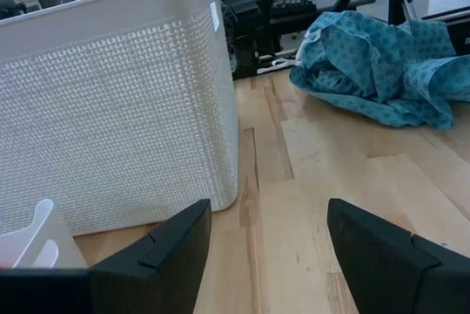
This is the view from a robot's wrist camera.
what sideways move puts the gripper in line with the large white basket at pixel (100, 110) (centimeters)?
left by 14.0 cm

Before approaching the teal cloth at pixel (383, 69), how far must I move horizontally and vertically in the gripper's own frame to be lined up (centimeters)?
right by 17.5 cm, then up by 4.1 cm

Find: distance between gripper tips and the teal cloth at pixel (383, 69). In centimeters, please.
35.0 cm

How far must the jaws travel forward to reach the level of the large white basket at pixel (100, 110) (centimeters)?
15.4 cm

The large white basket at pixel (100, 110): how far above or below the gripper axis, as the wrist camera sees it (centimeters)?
up by 1.1 cm

